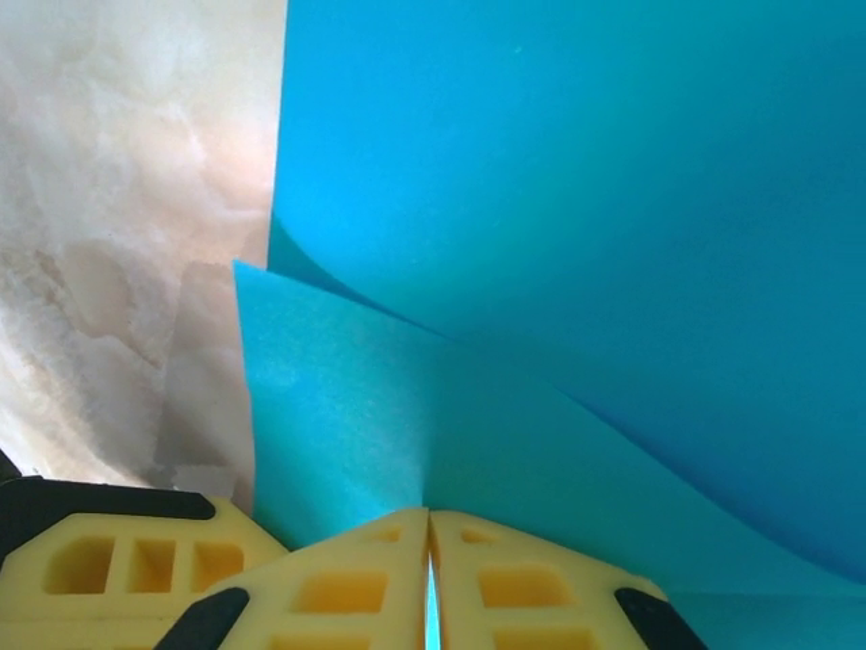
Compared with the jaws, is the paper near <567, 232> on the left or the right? Right, I think.
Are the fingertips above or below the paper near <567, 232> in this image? In the image, the fingertips are below the paper near <567, 232>.
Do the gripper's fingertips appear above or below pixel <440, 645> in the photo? In the photo, the gripper's fingertips are above pixel <440, 645>.
